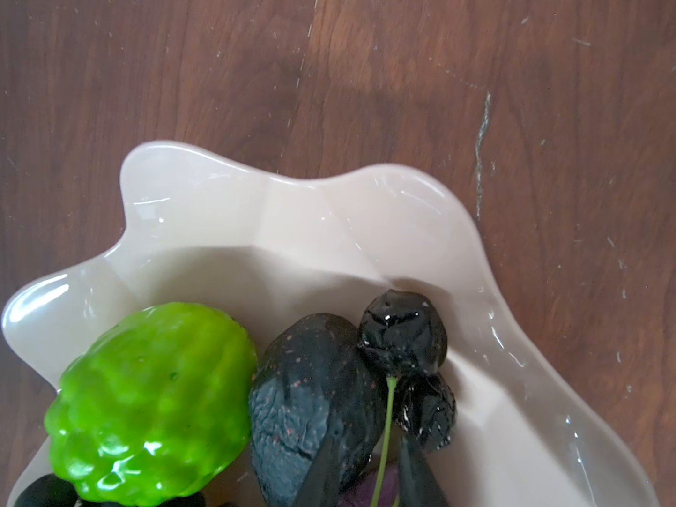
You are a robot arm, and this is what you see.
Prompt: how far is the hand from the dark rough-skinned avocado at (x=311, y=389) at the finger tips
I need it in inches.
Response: 1.1 inches.

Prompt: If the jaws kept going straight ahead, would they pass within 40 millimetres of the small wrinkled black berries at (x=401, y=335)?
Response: Yes.

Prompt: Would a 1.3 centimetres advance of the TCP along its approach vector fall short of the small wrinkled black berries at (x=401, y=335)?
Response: Yes.

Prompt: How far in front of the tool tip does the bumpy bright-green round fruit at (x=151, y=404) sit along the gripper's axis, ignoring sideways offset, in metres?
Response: 0.016 metres.

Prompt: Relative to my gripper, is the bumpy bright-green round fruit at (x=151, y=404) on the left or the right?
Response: Left.

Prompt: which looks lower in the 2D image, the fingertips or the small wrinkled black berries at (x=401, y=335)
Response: The fingertips.

